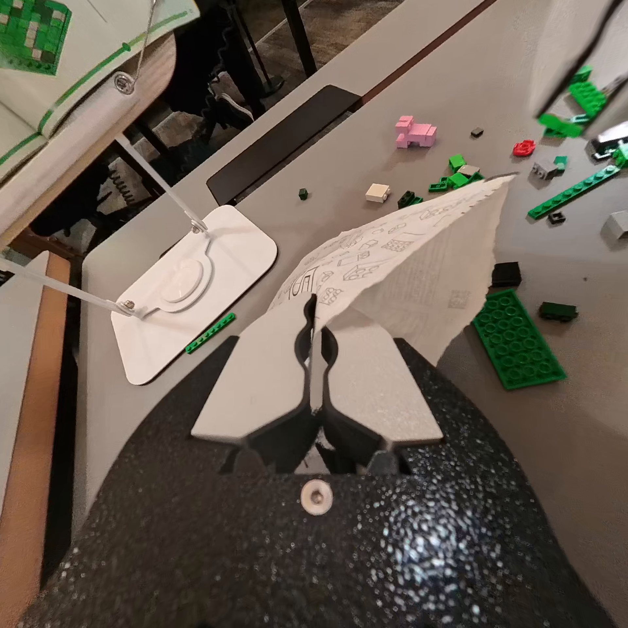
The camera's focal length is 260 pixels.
Input: What's the distance to the spot at (622, 355) from the camera position?
[A] 39 millimeters [B] 61 millimeters [C] 153 millimeters [D] 97 millimeters
Output: C
Input: What's the distance to the spot at (430, 166) from the camera position?
[A] 271 millimeters [B] 449 millimeters
Output: A
Input: What's the distance to the spot at (156, 154) from the camera position?
[A] 1619 millimeters [B] 979 millimeters [C] 2678 millimeters
Output: C
Input: What's the distance to the spot at (610, 341) from the camera position?
[A] 63 millimeters [B] 158 millimeters [C] 99 millimeters
Output: B
Input: What's the distance to the spot at (561, 176) from the camera position?
[A] 50 millimeters [B] 104 millimeters [C] 214 millimeters
Output: C
Input: What's the distance to the spot at (229, 86) from the camera position?
[A] 2558 millimeters [B] 1581 millimeters
Output: A
Input: Need depth of the spot at (85, 151) from the camera.
[A] 119 millimeters [B] 200 millimeters
Output: B
Input: How far does the spot at (85, 151) sit from the spot at (430, 166)?
[A] 303 millimeters [B] 508 millimeters
Output: A
